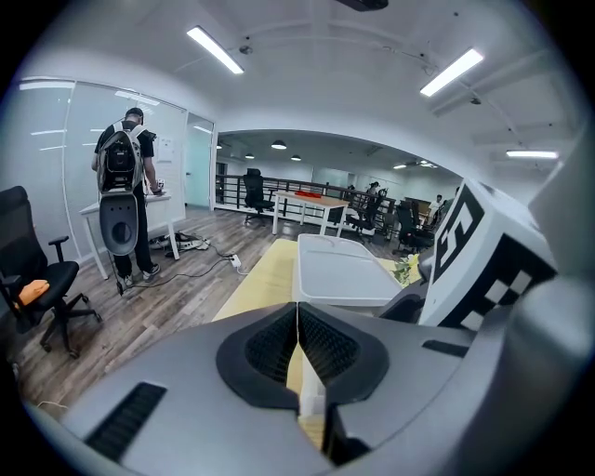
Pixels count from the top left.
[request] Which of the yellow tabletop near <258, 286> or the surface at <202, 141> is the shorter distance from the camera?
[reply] The yellow tabletop near <258, 286>.
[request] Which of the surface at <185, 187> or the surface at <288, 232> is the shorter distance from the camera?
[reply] The surface at <288, 232>.
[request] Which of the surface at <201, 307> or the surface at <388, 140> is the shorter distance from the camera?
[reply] The surface at <201, 307>.
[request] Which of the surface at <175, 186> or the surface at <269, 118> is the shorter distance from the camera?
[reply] The surface at <175, 186>.
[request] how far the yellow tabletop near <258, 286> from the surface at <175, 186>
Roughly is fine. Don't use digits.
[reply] Three hundred forty-seven centimetres.
